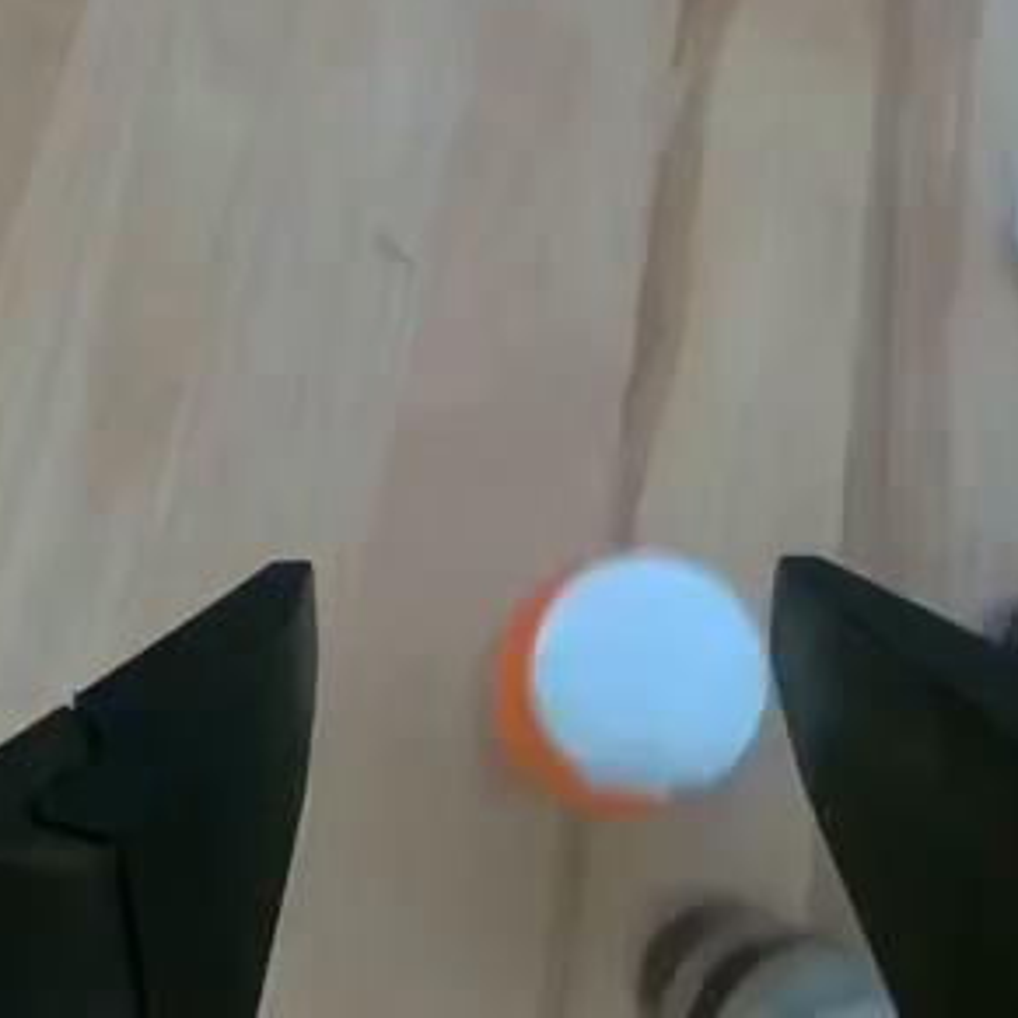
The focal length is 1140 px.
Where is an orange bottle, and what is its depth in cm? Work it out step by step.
Pixel: (617, 683)
Opposite edges: (584, 568), (667, 799)
Apparent size = √((667 - 584)² + (799 - 568)²) = 245 px
Physical size ≈ 2.7 cm
Distance from the camera = focal length · physical size / apparent size = 1140 · 2.7 / 245 = 12.6 cm
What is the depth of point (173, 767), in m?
0.067
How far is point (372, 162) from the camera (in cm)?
25.7
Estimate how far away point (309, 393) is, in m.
0.240
